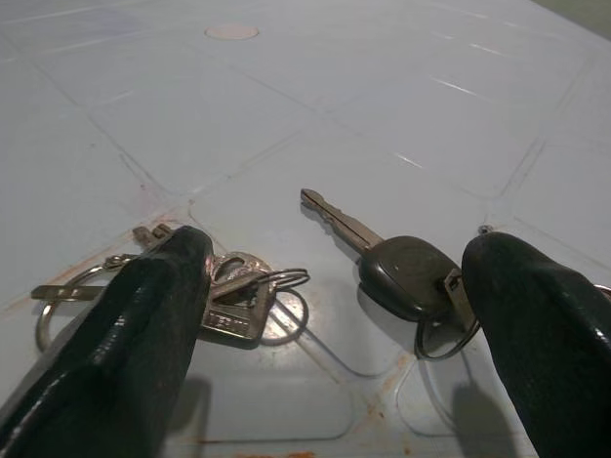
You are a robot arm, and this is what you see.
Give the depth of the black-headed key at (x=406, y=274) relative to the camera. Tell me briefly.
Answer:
Roughly 5.0in from the viewpoint.
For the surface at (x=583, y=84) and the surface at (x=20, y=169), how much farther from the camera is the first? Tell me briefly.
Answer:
Just about 3.9in.
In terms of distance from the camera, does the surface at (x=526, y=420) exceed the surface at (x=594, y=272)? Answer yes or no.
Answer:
No.
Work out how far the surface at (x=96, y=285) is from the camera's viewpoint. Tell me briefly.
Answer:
Looks like 5.0in.
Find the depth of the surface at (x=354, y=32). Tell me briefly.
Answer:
It's 13.3in away.
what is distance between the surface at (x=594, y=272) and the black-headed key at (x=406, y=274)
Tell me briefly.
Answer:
approx 2.8in
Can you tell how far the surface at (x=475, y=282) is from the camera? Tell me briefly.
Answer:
About 3.9in.
